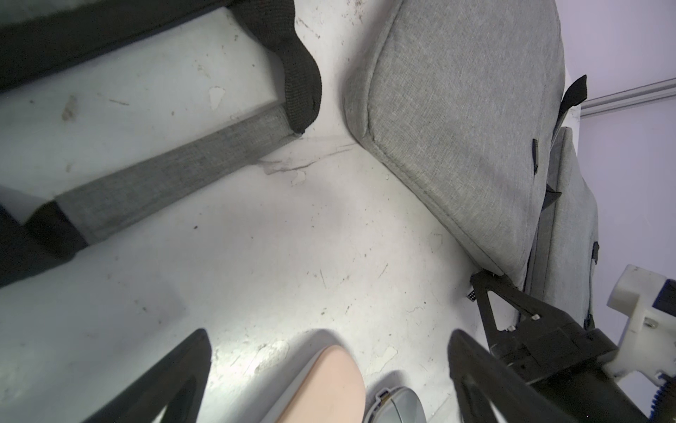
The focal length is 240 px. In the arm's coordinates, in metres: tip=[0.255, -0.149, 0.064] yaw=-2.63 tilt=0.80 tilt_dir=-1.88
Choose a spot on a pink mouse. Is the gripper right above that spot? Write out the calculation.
Pink mouse: at (329, 388)
Spot straight below the gripper: (284, 308)
Error right in the picture ≈ 0.019 m
Error up in the picture ≈ -0.040 m
Picture right, in the arm's axes = (cos(yaw), sin(yaw)) = (cos(-2.63), sin(-2.63)) = (-0.872, -0.490)
Picture up, in the arm's axes = (-sin(yaw), cos(yaw)) = (0.490, -0.872)
Move = error right · picture right + error up · picture up = 0.019 · (-0.872, -0.490) + (-0.040) · (0.490, -0.872) = (-0.036, 0.026) m
Goal = tip + move = (0.255, -0.149) + (-0.036, 0.026) = (0.219, -0.123) m
Length of the move = √((-0.036)² + 0.026²) = 0.044 m
Lined up (within 0.02 m)? 0.044 ≥ 0.02, so no
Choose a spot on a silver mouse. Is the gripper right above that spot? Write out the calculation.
Silver mouse: at (395, 406)
Spot straight below the gripper: (284, 308)
Error right in the picture ≈ 0.081 m
Error up in the picture ≈ -0.080 m
Picture right, in the arm's axes = (cos(yaw), sin(yaw)) = (cos(-2.63), sin(-2.63)) = (-0.872, -0.490)
Picture up, in the arm's axes = (-sin(yaw), cos(yaw)) = (0.490, -0.872)
Move = error right · picture right + error up · picture up = 0.081 · (-0.872, -0.490) + (-0.080) · (0.490, -0.872) = (-0.110, 0.030) m
Goal = tip + move = (0.255, -0.149) + (-0.110, 0.030) = (0.145, -0.119) m
Length of the move = √((-0.110)² + 0.030²) = 0.114 m
Lined up (within 0.02 m)? 0.114 ≥ 0.02, so no
